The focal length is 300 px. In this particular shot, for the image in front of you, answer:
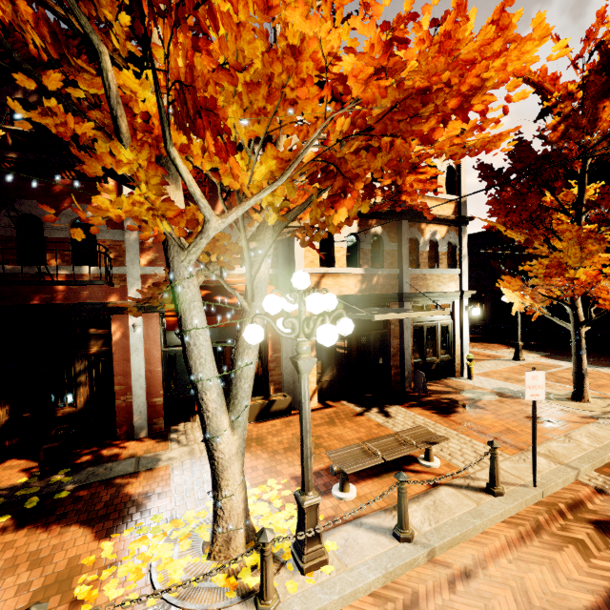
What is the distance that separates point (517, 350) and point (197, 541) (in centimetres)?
1549

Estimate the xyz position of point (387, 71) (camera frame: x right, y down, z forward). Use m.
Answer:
(0.75, -2.11, 2.77)

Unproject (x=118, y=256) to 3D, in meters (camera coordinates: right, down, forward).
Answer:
(-4.59, -1.19, 7.51)

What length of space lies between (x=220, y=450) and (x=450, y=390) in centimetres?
907

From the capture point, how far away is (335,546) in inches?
161

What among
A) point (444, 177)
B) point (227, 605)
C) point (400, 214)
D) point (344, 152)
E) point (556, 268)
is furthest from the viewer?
point (444, 177)

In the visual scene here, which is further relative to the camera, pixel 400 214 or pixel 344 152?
pixel 400 214

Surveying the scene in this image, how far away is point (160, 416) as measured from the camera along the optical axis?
7965 millimetres

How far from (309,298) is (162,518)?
14.0 ft

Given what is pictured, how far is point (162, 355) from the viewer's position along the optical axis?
26.5 ft

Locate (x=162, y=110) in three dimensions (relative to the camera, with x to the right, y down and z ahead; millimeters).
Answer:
(-1080, -1478, 2312)

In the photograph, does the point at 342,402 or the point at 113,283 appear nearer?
the point at 113,283

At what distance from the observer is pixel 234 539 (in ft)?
13.1

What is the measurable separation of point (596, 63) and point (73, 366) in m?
14.4

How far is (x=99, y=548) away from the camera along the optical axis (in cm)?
424

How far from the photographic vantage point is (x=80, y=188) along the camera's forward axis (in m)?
7.16

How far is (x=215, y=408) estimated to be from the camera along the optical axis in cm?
387

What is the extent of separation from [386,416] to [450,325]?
18.1 ft

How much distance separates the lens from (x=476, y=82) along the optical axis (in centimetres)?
262

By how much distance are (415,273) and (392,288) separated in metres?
1.05

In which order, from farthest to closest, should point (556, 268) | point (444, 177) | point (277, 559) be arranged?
point (444, 177), point (556, 268), point (277, 559)

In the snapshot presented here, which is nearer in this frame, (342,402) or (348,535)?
(348,535)

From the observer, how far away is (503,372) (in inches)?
499
